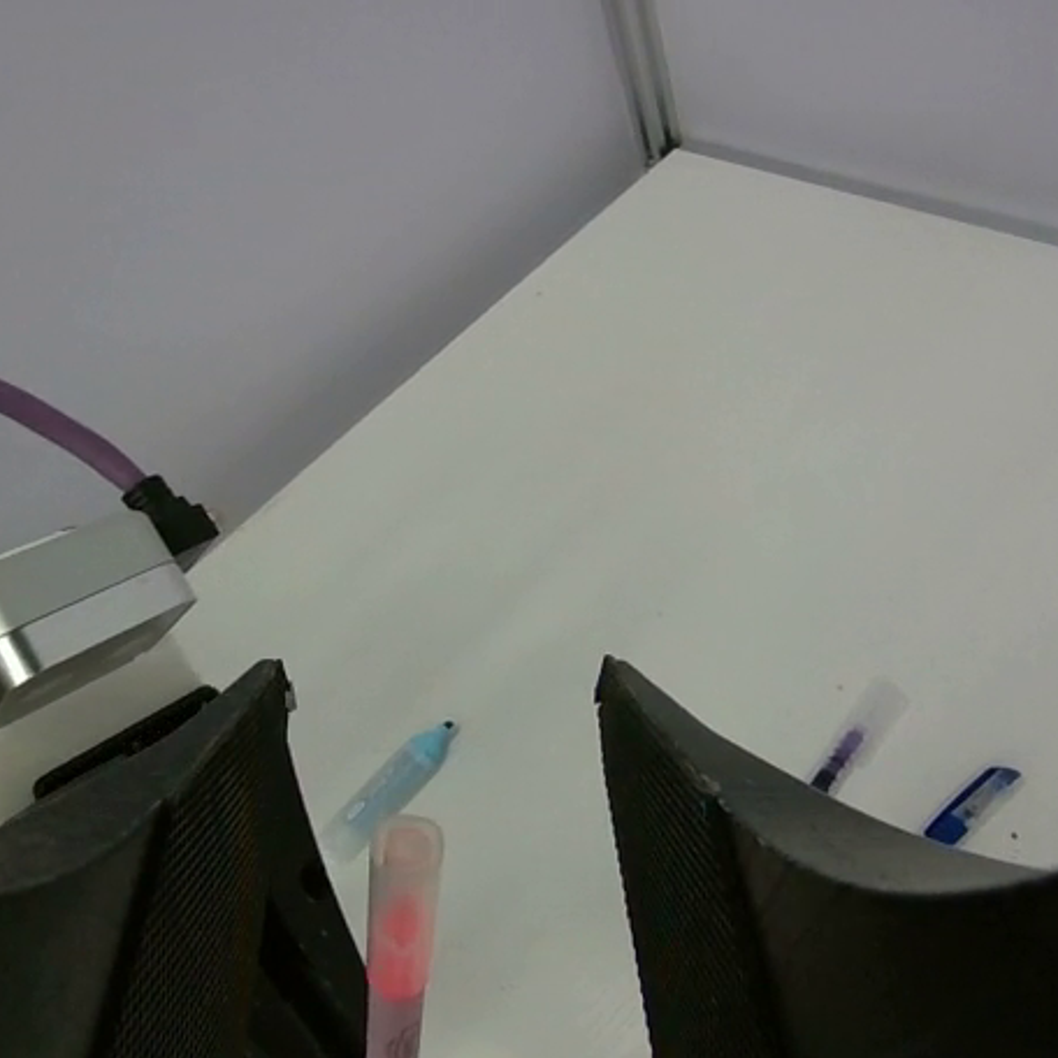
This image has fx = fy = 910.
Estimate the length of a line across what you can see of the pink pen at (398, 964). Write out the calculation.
True size ≈ 1.2 cm
Endpoints: (366, 962), (429, 966)
Apparent size = √((429 − 366)² + (966 − 962)²) = 63 px
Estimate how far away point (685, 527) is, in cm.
57.3
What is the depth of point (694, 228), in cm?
74.0
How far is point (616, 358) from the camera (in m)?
0.69
